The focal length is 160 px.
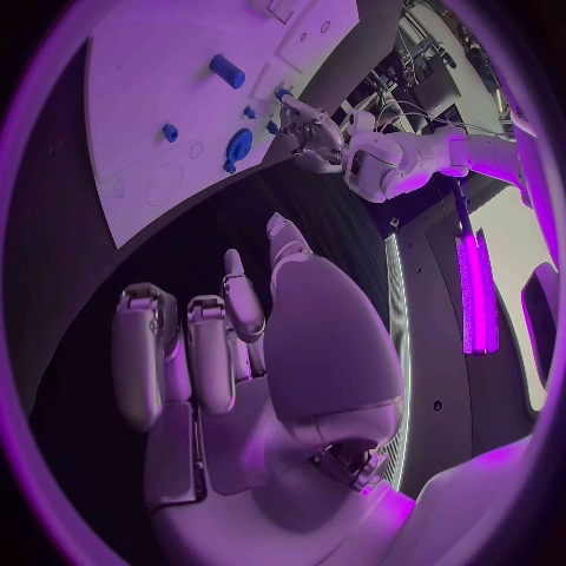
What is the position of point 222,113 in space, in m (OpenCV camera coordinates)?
(-0.079, -0.191, 0.168)

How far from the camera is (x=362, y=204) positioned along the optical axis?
2.414m

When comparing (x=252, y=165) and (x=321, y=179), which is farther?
(x=321, y=179)

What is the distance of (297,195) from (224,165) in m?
0.902

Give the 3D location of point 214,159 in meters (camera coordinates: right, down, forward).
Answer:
(-0.114, -0.174, 0.237)

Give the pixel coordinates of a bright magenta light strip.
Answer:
(478, 289)

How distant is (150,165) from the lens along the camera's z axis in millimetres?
132

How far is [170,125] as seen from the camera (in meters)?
0.105

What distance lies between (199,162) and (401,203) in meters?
3.173

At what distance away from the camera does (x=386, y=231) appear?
2464mm

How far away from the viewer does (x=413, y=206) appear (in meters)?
2.112

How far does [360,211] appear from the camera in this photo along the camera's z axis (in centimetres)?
212.7

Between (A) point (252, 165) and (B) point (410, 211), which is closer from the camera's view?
(A) point (252, 165)

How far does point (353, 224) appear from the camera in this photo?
66.08 inches

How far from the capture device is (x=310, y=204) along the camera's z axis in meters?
1.160

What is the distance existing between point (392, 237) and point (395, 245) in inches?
11.83

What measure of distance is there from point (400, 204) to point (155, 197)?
3.244m

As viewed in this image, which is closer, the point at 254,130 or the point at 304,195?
the point at 254,130
